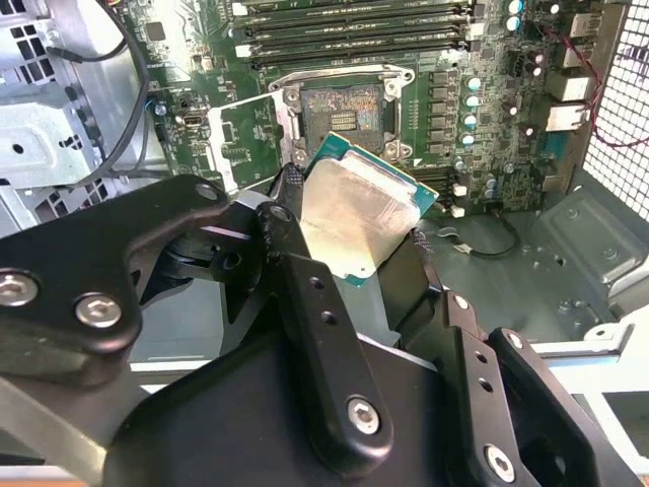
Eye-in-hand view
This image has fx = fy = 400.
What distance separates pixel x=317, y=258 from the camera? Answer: 155 millimetres
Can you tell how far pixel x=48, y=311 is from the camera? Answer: 56 millimetres
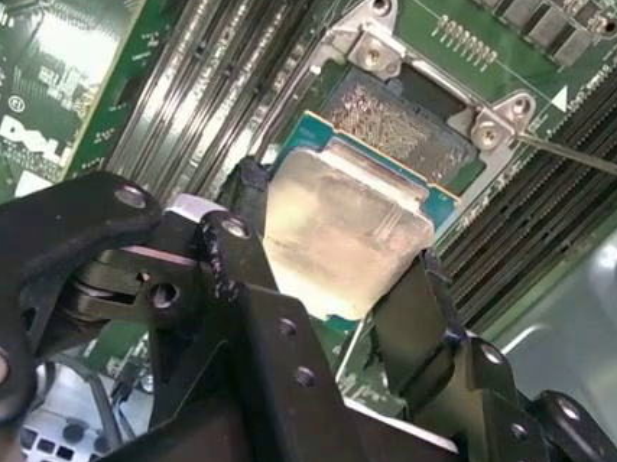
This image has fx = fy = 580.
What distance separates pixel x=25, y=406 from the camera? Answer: 60 millimetres
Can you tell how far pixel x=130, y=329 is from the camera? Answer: 236 millimetres
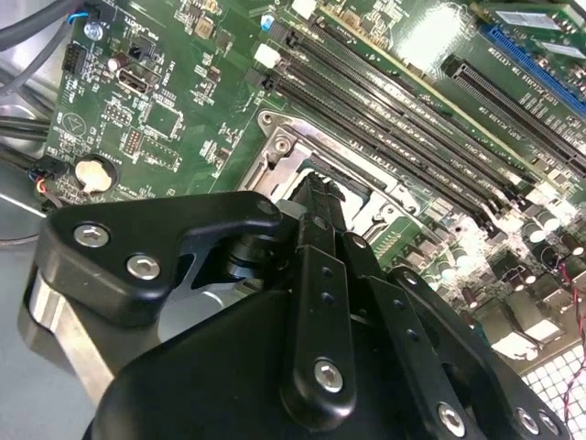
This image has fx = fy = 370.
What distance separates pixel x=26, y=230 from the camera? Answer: 201 millimetres
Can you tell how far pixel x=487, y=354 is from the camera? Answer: 95 millimetres
